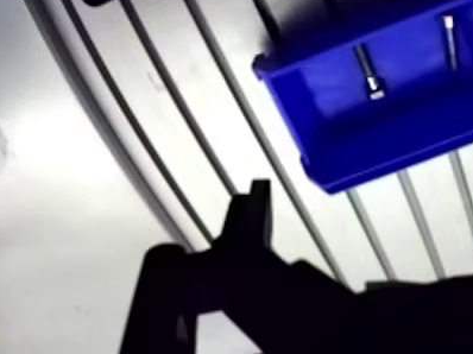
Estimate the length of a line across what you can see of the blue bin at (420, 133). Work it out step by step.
Actual size ≈ 12.9 cm
Opposite edges: (359, 3), (420, 162)
Apparent size = √((420 - 359)² + (162 - 3)²) = 170 px
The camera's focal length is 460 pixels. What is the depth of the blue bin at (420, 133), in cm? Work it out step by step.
Depth = focal length × actual size / apparent size = 460 × 12.9 / 170 = 34.9 cm
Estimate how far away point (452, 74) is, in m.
0.360
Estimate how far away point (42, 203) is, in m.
0.421
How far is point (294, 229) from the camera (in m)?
0.435
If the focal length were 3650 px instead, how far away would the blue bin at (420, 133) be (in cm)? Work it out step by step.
Depth = focal length × actual size / apparent size = 3650 × 12.9 / 170 = 277.0 cm
